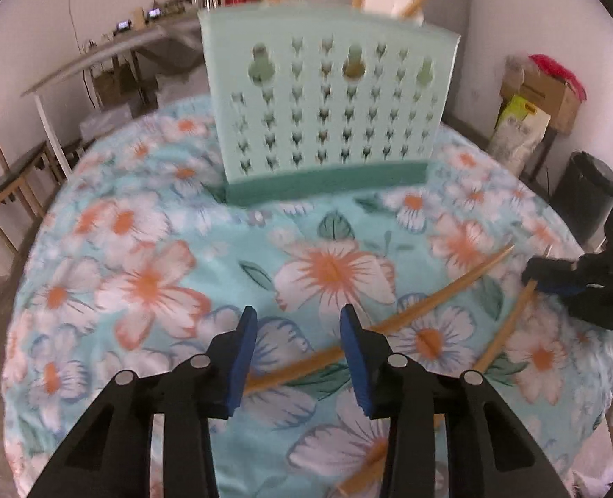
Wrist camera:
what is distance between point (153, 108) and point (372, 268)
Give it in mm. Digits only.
1387
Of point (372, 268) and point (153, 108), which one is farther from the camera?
point (153, 108)
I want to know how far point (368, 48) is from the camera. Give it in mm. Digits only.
126
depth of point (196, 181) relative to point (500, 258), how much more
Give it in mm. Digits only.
36
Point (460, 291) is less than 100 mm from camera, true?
No.
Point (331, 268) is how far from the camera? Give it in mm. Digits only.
142
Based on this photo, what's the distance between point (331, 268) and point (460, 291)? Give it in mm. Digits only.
84
